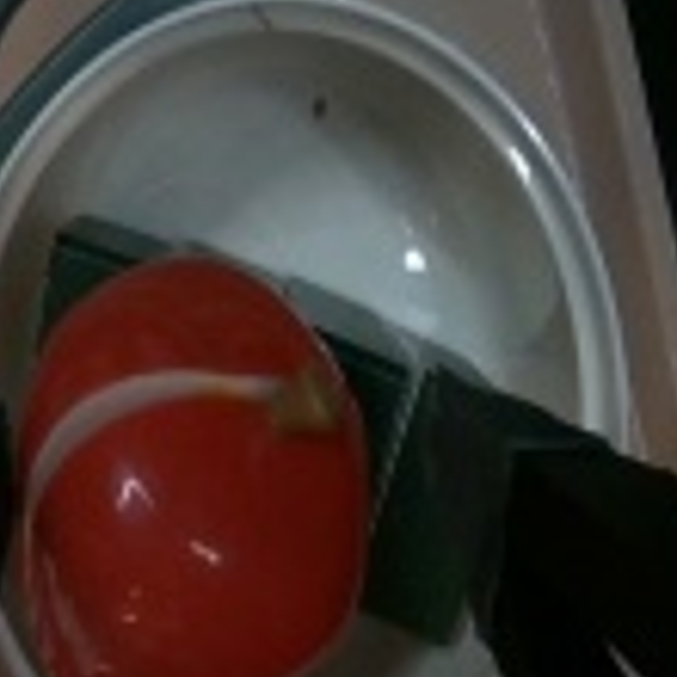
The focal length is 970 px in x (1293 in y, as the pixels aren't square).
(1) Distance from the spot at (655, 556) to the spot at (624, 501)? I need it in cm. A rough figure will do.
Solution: 1
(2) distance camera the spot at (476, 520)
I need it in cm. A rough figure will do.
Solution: 14
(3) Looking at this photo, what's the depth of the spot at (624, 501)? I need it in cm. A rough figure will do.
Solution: 11
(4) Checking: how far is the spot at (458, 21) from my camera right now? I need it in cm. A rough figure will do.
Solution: 24
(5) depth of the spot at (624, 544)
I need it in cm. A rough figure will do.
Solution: 10
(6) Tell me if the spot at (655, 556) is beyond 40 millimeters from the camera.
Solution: yes
